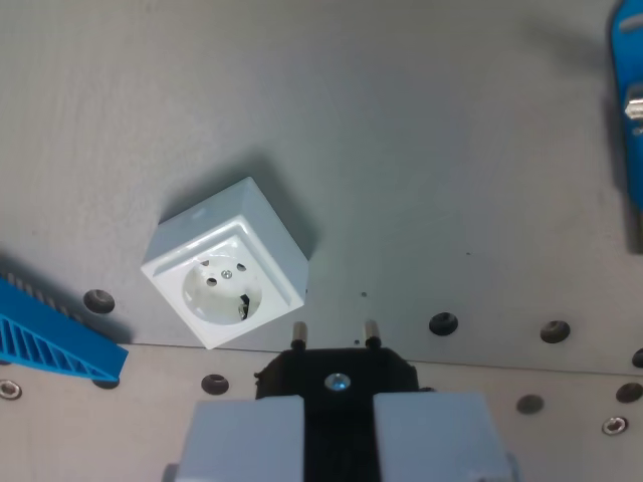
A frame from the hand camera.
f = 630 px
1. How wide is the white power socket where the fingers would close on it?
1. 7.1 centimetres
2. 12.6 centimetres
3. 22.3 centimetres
1
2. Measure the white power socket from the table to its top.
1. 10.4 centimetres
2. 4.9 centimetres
2
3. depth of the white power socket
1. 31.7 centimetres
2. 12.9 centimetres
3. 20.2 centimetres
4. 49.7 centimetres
1
